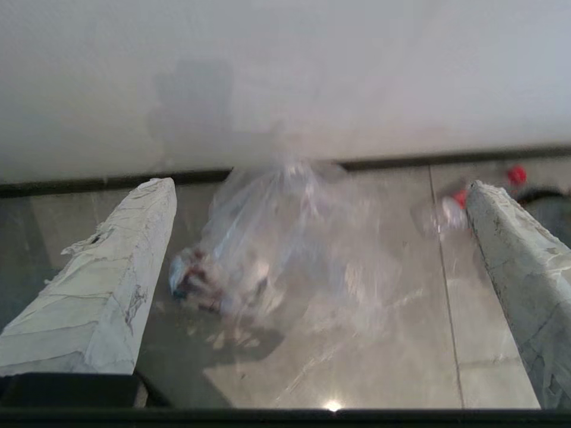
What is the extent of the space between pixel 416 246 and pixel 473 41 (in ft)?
1.33

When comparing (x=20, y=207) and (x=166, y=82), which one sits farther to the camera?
(x=20, y=207)

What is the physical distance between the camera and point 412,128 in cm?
56.1

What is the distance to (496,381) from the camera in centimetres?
65.3

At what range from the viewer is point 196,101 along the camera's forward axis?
430mm

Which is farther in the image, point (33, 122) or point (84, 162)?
point (84, 162)

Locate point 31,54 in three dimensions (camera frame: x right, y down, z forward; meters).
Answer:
(-0.214, -0.134, 0.322)

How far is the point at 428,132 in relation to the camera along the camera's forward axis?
58.4cm

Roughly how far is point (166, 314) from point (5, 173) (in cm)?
33.9

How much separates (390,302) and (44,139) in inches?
23.08

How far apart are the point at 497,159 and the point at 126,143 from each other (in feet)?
2.15

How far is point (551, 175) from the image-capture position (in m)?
0.72

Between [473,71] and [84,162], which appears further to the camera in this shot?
[84,162]

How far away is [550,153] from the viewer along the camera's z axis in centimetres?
73.1

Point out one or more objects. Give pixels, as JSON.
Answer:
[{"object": "trash bag", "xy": [277, 244]}]

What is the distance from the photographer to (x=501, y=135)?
63.1cm

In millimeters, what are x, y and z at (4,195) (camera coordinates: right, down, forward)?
(-501, -32, 683)

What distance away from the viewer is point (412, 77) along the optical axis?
41.5 cm
